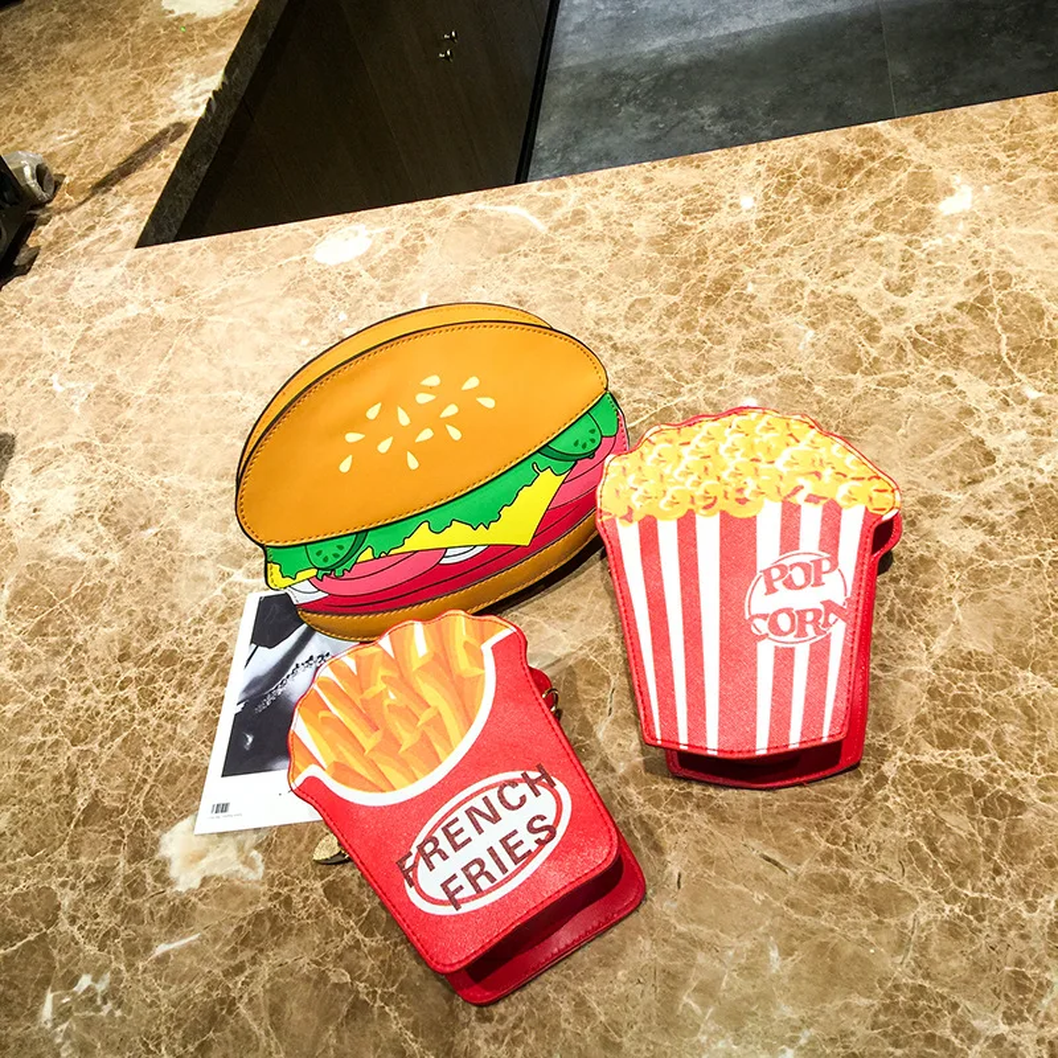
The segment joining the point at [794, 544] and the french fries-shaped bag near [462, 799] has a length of 8.8 inches.
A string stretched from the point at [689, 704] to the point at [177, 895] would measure 11.6 inches.
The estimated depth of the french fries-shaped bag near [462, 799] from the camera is 30.1 inches.
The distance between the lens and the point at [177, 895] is 32.3 inches.
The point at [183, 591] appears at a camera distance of 37.7 inches.
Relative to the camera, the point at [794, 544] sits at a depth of 32.2 inches.
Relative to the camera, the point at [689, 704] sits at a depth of 30.8 inches.
